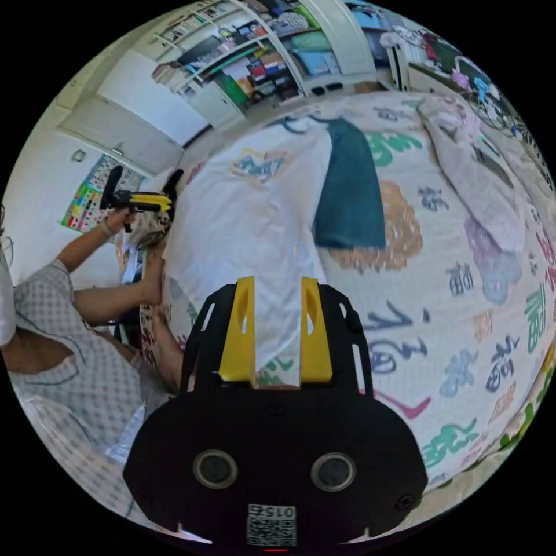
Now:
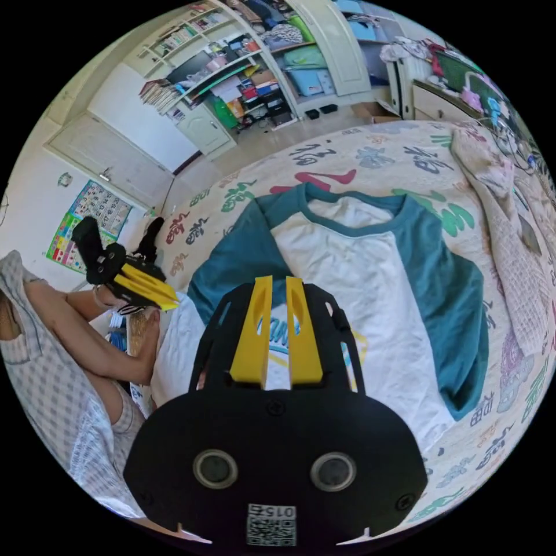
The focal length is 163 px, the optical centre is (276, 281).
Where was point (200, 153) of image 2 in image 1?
[210, 126]
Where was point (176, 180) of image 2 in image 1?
[186, 153]
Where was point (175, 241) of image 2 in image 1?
[195, 181]
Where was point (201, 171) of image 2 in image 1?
[211, 143]
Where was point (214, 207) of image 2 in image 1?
[228, 153]
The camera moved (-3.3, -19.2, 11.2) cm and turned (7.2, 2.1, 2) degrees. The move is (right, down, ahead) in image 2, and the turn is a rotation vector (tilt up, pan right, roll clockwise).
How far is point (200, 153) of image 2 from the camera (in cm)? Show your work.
Match in image 1: (210, 126)
Lens distortion: too large to triangulate
Depth ≈ 192.0 cm
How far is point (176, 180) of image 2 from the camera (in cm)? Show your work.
Match in image 1: (186, 153)
Lens distortion: too large to triangulate
Depth ≈ 207.1 cm
